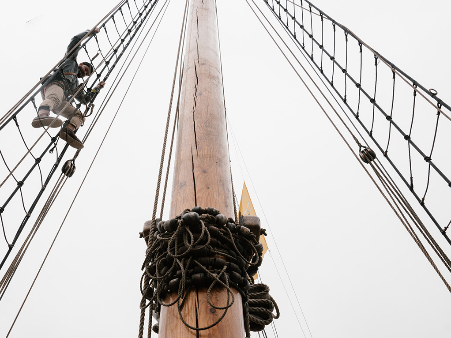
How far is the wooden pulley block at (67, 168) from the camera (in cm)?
380.6
